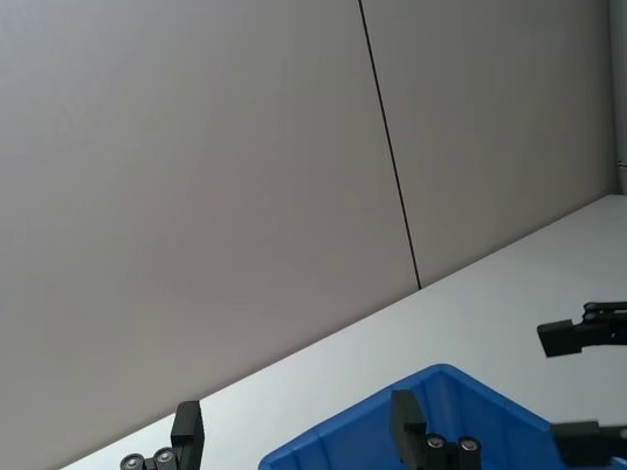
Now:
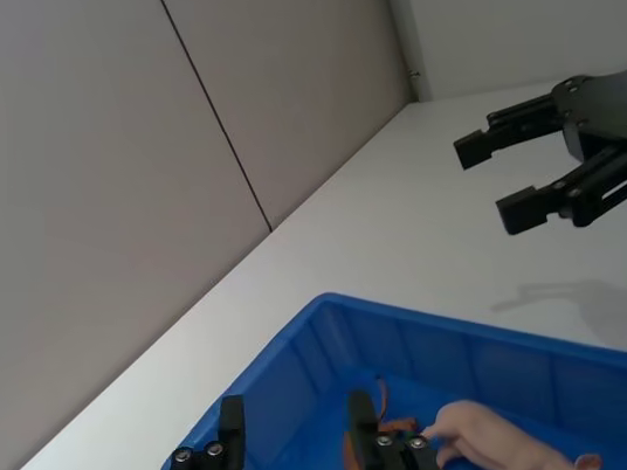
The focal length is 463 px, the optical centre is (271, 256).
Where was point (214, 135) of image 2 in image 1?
[388, 190]
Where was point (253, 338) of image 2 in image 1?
[371, 383]
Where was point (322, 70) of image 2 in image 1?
[513, 147]
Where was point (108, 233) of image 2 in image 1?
[274, 254]
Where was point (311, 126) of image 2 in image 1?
[488, 199]
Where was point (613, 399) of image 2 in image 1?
out of view
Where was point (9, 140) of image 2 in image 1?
[222, 166]
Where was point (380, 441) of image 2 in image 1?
on the gripper
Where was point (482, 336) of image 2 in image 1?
hidden
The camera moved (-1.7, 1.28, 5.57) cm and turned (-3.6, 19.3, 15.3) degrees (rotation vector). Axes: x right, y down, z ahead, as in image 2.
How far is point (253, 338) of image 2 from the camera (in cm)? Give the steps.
Match in image 1: (371, 383)
Lens distortion: small
With the camera's turn undone = (371, 383) rotated by (3.6, -19.3, -15.3) degrees = (240, 340)
Shift in x = 240 − 253 = -13 px
Pixels from centre = 240 − 271 = -31 px
Depth = (focal length × move right − pixels from centre × move ahead) ÷ shift = (463 × (-1.7) − (-31) × 5.57) ÷ (-13) = (-787.1 − (-172.67)) ÷ (-13) = -614.43 ÷ (-13) = 47.3 cm
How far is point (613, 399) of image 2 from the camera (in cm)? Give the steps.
Match in image 1: out of view, so can't triangulate
Depth ≈ 23.0 cm
